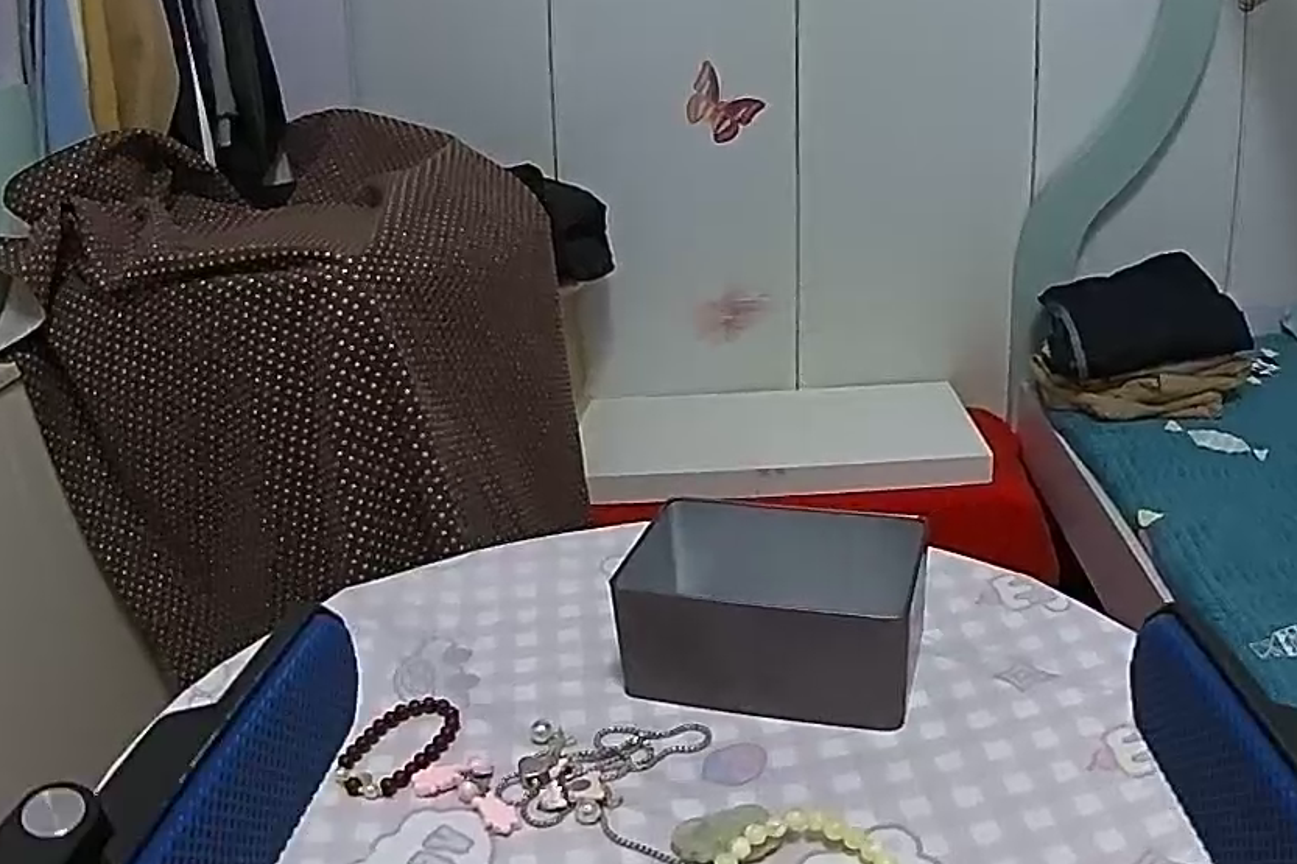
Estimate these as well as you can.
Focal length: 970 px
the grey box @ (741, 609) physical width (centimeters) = 14.4
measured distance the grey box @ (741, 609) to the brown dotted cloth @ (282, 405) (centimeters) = 60.9
